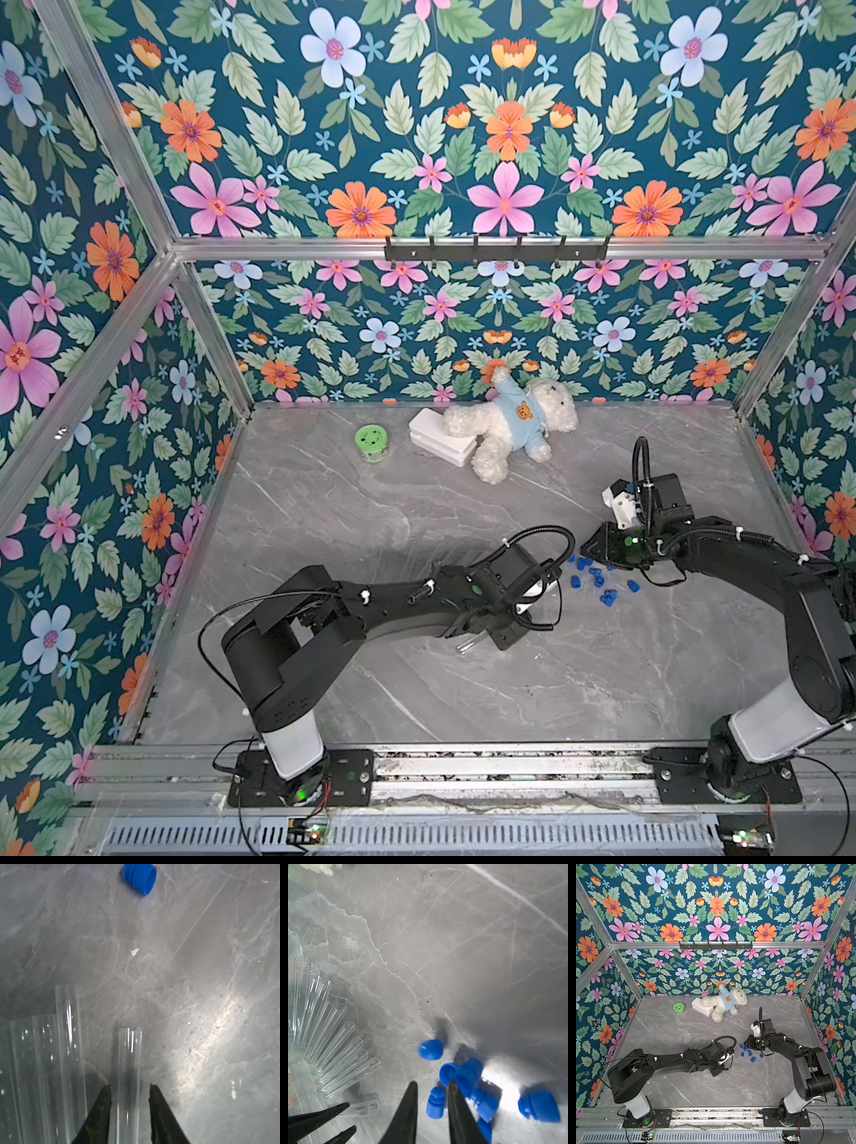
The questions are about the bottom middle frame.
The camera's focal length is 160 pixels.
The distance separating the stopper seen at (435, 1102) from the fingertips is 0.053 metres.
